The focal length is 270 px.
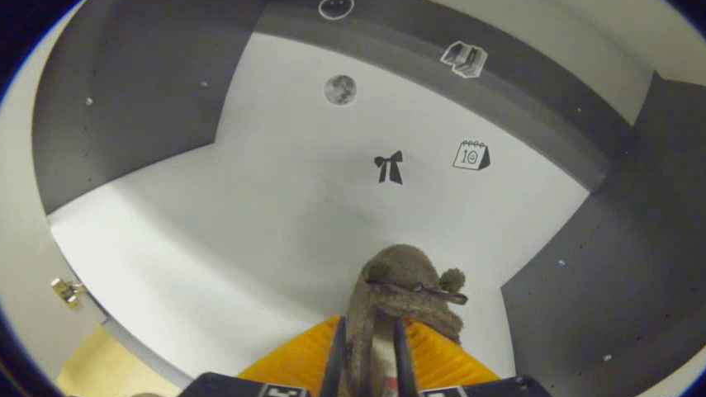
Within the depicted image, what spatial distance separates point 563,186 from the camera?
0.239 metres

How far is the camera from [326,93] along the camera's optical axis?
0.950 feet

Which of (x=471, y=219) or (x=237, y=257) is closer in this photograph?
(x=237, y=257)

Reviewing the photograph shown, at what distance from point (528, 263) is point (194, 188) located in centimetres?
43.5

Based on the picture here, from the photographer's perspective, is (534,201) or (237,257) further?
(534,201)

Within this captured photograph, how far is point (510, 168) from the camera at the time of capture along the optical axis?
25.7cm

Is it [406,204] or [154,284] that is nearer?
[154,284]

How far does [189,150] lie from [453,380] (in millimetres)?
399

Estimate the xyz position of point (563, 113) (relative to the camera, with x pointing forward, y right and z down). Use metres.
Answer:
(0.210, 0.230, -0.114)

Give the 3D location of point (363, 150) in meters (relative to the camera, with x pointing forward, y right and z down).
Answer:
(0.304, 0.012, -0.064)

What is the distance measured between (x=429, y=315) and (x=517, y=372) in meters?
0.194

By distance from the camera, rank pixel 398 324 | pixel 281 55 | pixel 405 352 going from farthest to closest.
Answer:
pixel 281 55
pixel 398 324
pixel 405 352

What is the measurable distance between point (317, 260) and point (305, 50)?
27.8 cm

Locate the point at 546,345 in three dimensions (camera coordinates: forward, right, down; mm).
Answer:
(172, 193, 166)

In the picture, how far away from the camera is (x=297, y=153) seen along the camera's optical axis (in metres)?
0.330

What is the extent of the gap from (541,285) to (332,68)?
38.3 cm

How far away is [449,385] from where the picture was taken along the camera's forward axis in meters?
0.065

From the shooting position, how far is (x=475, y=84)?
0.775 ft

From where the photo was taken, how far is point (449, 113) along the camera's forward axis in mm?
258

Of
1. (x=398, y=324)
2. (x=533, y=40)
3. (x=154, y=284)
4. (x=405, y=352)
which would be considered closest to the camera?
(x=405, y=352)

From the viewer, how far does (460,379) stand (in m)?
0.069

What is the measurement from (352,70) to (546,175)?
10.26 inches

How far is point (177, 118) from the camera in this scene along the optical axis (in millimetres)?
260
